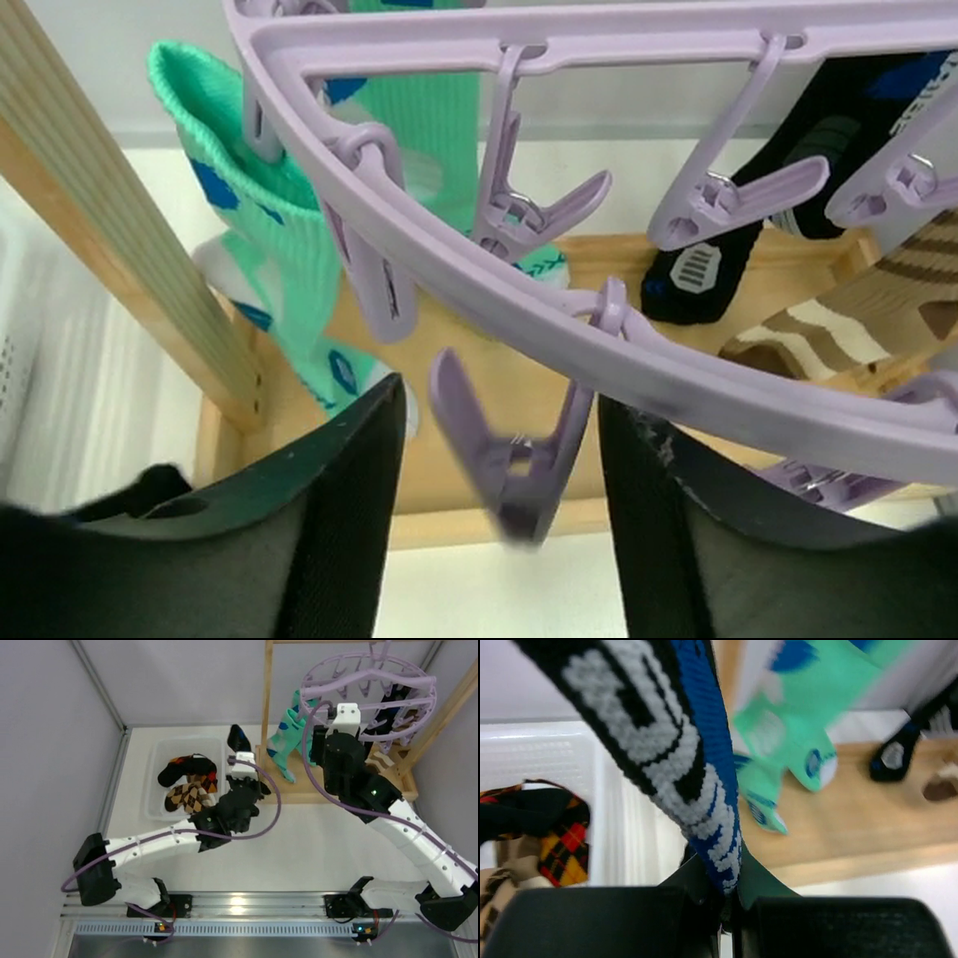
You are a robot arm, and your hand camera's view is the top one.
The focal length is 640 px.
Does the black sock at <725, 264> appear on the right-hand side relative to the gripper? Yes.
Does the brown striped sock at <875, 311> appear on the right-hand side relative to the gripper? Yes.
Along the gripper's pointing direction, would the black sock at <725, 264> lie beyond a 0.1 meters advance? Yes.
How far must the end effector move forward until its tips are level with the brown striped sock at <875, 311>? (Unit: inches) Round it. It's 7 inches.
